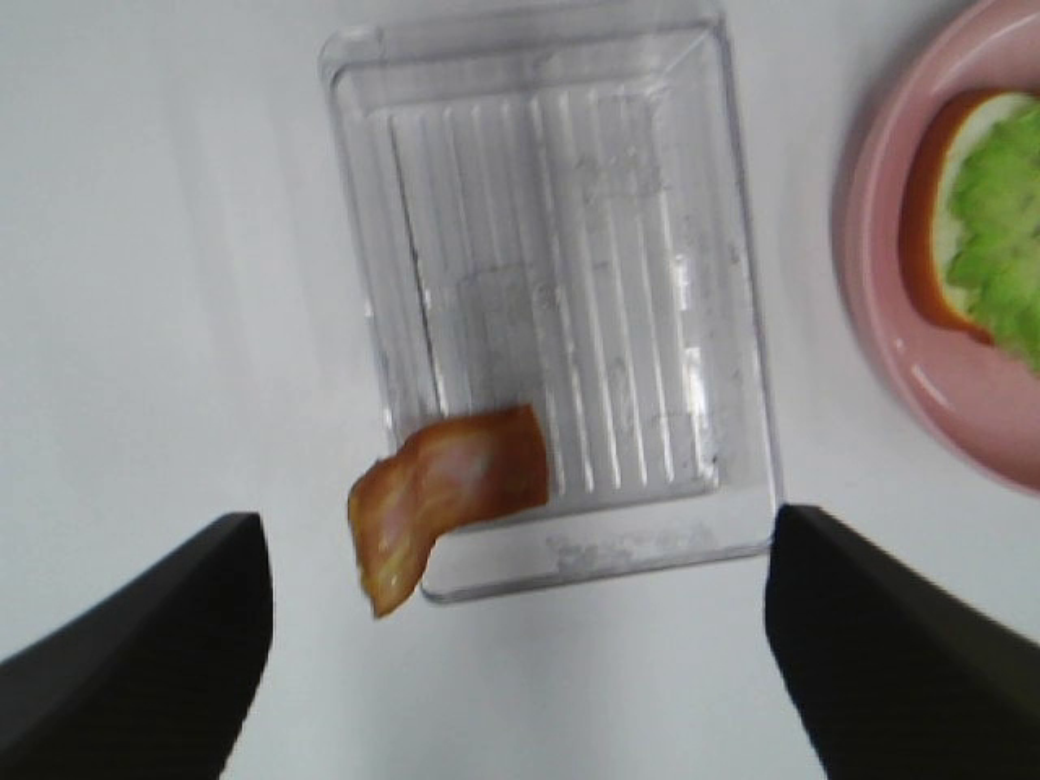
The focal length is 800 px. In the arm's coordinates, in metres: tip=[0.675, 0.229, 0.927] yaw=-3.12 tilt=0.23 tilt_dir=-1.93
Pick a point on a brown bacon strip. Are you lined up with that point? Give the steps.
Brown bacon strip: pixel (467, 470)
Where the gripper would land: (463, 358)
Gap right in the picture ≈ 0.002 m
Gap up in the picture ≈ -0.043 m
Picture right, in the arm's axes = (cos(yaw), sin(yaw)) = (cos(-3.12), sin(-3.12)) = (-1.000, -0.022)
Picture up, in the arm's axes = (-sin(yaw), cos(yaw)) = (0.022, -1.000)
Move = gap right × picture right + gap up × picture up = 0.002 × (-1.000, -0.022) + (-0.043) × (0.022, -1.000) = (-0.003, 0.043) m
New position = tip + move = (0.675, 0.229) + (-0.003, 0.043) = (0.672, 0.272) m
Distance to move = √((-0.003)² + 0.043²) = 0.043 m
Lined up (within 0.02 m)? 0.043 ≥ 0.02, so no
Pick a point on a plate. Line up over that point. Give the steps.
Plate: pixel (972, 397)
Where the gripper would land: (463, 358)
Gap right in the picture ≈ 0.210 m
Gap up in the picture ≈ -0.015 m
Picture right, in the arm's axes = (cos(yaw), sin(yaw)) = (cos(-3.12), sin(-3.12)) = (-1.000, -0.022)
Picture up, in the arm's axes = (-sin(yaw), cos(yaw)) = (0.022, -1.000)
Move = gap right × picture right + gap up × picture up = 0.210 × (-1.000, -0.022) + (-0.015) × (0.022, -1.000) = (-0.210, 0.010) m
New position = tip + move = (0.675, 0.229) + (-0.210, 0.010) = (0.465, 0.239) m
Distance to move = √((-0.210)² + 0.010²) = 0.210 m
Already lined up (within 0.02 m)? 0.210 ≥ 0.02, so no
